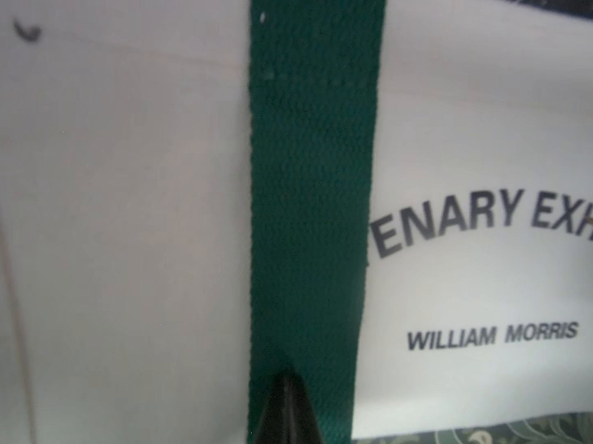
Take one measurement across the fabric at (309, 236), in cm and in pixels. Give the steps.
True size: about 3.7 cm
Endpoints: (252, 232), (366, 240)
Size in pixels = sqrt((366 - 252)^2 + (240 - 232)^2) = 114 px
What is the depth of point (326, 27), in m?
0.075
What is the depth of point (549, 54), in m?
0.086
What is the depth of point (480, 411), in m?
0.116
